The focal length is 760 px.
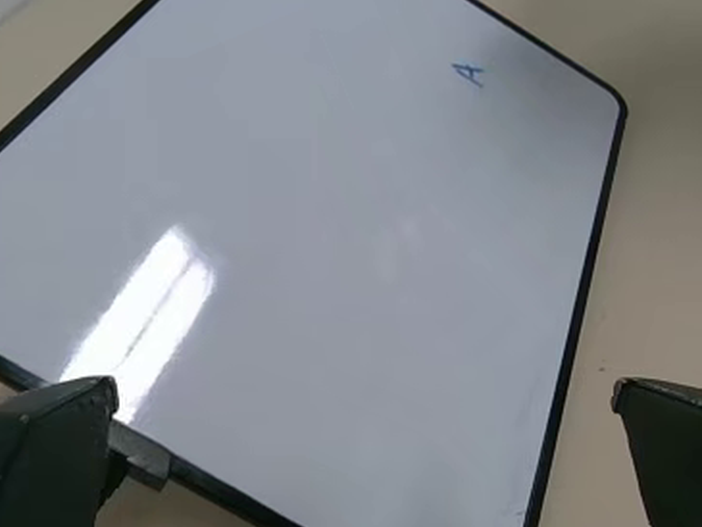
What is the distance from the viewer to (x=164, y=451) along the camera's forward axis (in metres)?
0.195

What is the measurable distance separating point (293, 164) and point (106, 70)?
72 millimetres

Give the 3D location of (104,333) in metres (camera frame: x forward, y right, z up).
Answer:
(0.209, -0.069, -0.020)

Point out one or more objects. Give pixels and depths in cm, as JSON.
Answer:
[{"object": "board", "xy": [266, 237], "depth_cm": 25.1}]

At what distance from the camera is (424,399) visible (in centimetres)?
24.0

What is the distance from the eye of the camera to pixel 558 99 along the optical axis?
367 millimetres

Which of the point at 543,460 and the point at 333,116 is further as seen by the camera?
the point at 333,116

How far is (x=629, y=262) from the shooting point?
0.309 m

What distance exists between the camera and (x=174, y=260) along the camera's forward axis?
0.760 ft

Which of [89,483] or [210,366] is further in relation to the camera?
[210,366]

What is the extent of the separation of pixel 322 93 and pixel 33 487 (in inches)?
9.83

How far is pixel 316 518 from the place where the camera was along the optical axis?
0.202 metres

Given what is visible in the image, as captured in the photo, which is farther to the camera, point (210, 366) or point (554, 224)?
point (554, 224)

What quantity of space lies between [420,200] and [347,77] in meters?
0.063

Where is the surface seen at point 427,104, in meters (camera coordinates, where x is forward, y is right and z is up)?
(0.326, 0.032, 0.065)

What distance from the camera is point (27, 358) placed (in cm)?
19.6

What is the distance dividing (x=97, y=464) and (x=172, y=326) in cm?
12.7

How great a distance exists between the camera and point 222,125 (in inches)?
10.67
